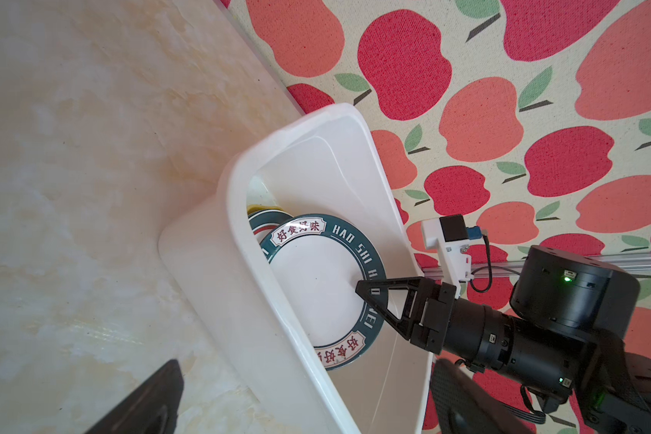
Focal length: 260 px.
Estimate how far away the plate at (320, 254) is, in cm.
28.8
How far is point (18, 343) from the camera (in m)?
0.193
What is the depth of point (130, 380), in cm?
24.0
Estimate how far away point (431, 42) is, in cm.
41.0
